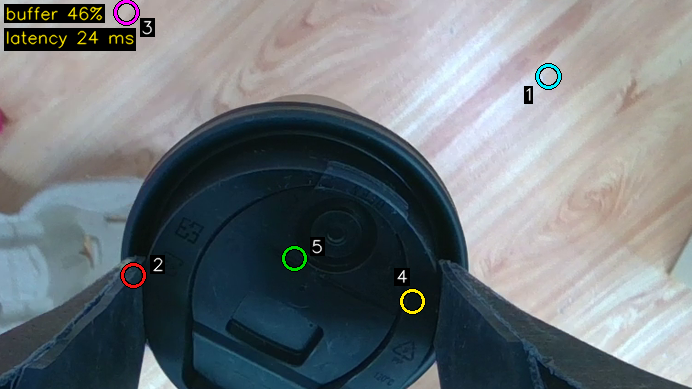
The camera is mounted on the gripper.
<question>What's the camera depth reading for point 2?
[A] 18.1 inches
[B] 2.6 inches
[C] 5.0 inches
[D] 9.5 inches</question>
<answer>C</answer>
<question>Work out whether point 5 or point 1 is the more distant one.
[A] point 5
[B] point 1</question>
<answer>B</answer>
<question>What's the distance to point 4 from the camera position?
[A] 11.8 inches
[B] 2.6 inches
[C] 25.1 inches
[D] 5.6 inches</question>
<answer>D</answer>
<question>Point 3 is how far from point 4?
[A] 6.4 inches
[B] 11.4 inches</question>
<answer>B</answer>
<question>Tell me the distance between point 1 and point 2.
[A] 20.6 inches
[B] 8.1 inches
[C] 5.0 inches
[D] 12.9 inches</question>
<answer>D</answer>
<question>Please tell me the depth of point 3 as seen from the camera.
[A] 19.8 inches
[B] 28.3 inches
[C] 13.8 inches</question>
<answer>C</answer>
